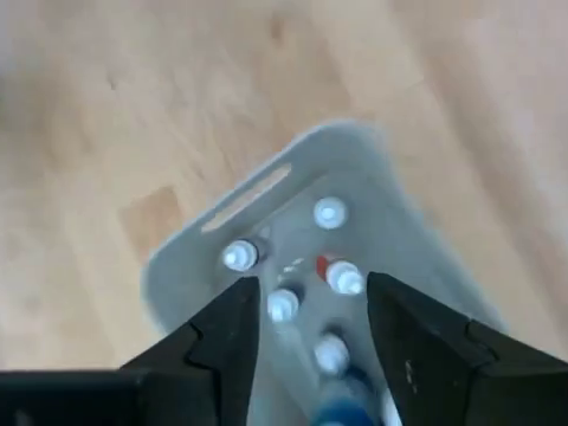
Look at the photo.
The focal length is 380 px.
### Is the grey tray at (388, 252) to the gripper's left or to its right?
Should be right.

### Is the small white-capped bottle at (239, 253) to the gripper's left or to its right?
Should be left.

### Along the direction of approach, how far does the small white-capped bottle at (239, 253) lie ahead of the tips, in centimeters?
Still 11.1 centimeters.

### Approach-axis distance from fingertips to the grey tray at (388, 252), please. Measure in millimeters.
127 millimeters along the approach axis.

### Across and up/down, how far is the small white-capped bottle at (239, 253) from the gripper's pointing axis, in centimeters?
You'd move 3.2 centimeters left and 4.3 centimeters down.

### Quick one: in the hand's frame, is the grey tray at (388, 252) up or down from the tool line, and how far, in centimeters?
Go 5.0 centimeters down.

